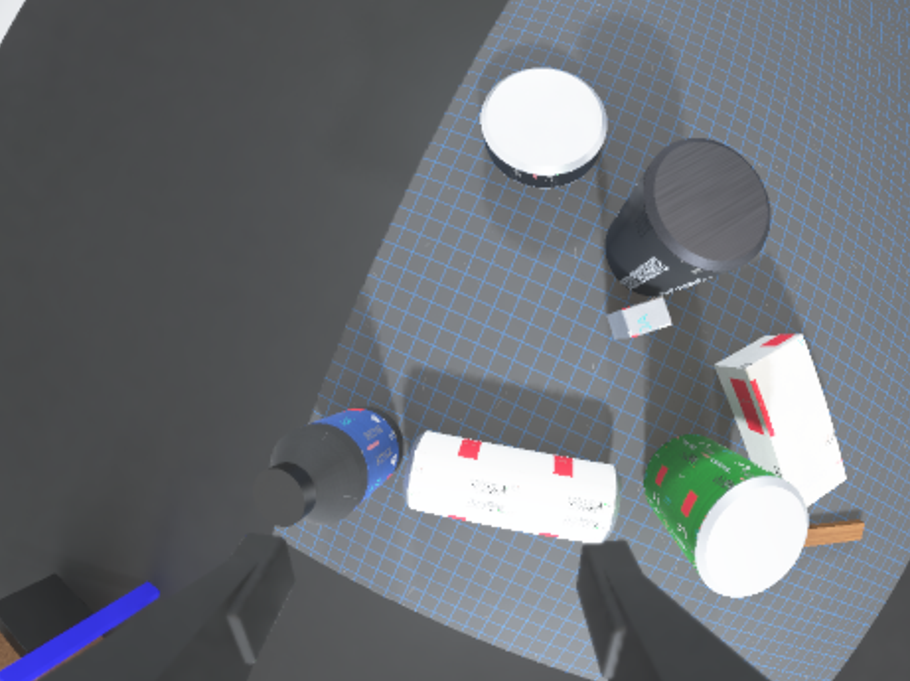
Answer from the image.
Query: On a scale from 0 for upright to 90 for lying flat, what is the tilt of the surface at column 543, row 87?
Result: 90°
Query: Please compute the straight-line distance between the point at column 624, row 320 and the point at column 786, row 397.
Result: 4.7 inches
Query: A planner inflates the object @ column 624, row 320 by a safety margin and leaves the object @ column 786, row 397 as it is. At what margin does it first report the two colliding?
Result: 2.2 inches
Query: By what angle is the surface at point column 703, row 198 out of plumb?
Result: 90°
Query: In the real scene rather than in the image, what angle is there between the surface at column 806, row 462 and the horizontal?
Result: 0°
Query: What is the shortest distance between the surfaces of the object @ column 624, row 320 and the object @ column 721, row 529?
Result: 3.1 inches
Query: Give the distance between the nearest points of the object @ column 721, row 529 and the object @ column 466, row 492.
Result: 1.0 inches
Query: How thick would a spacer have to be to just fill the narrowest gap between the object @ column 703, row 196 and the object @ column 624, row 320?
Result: 0.2 inches
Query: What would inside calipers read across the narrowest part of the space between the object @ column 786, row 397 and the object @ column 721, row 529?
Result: 0.8 inches
